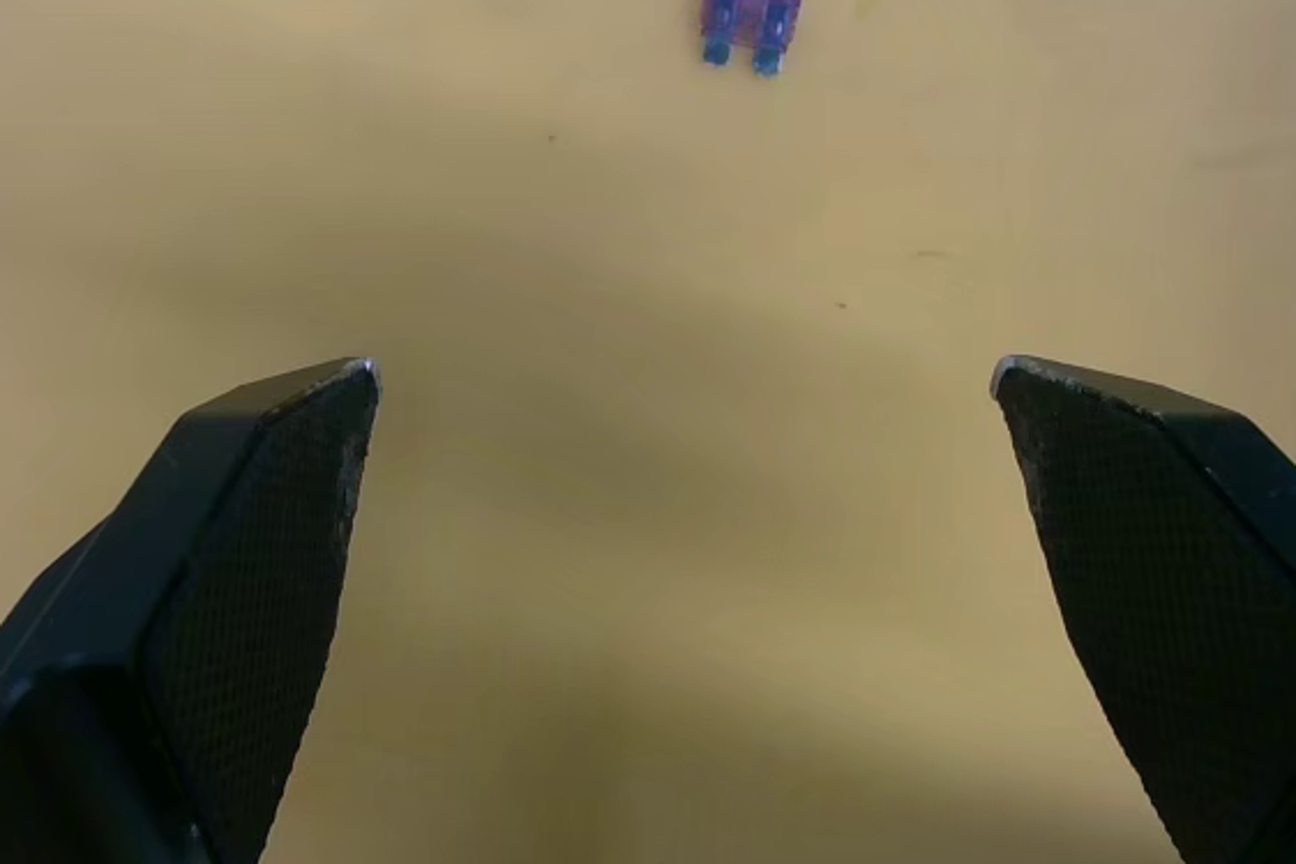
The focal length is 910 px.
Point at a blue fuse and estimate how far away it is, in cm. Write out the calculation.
Pixel: (755, 14)
Edge pixels: (701, 14), (793, 36)
Size in the image = √((793 - 701)² + (36 - 14)²) = 95 px
Real size ≈ 1.7 cm
Distance = focal length · real size / size in the image = 910 · 1.7 / 95 = 16.3 cm
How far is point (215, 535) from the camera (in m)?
0.064
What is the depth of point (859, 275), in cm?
14.8
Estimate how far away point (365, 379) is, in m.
0.097
